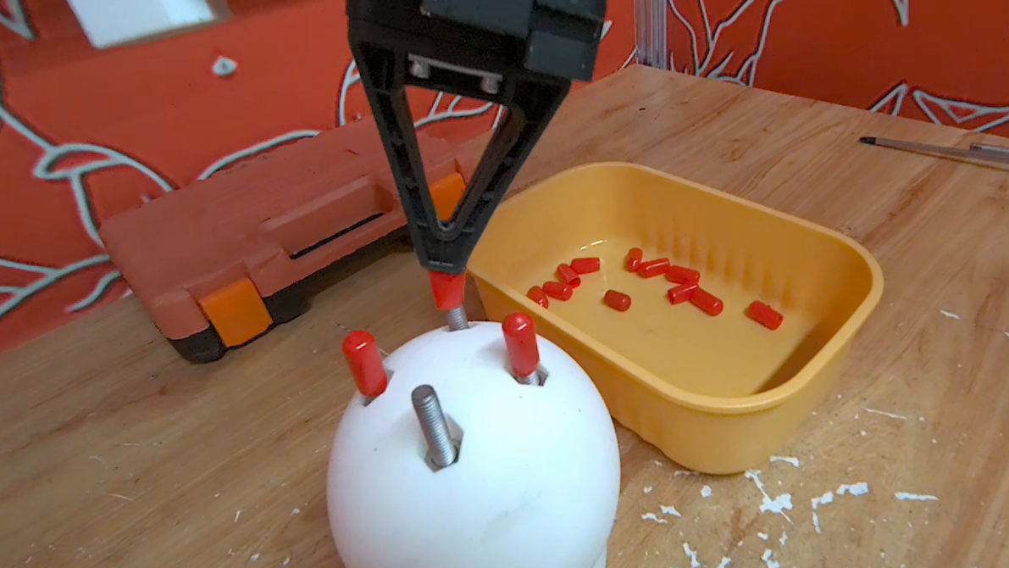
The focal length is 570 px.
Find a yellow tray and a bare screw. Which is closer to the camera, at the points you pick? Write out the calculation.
Yellow tray: at (623, 208), depth ≈ 45.3 cm
Bare screw: at (425, 402), depth ≈ 17.8 cm
Depths: 17.8 < 45.3
Closer to the camera: bare screw
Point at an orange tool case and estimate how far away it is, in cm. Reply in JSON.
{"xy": [216, 253], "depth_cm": 41.1}
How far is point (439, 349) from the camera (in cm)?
21.5
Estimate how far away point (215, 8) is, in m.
0.163
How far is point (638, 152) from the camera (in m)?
0.616
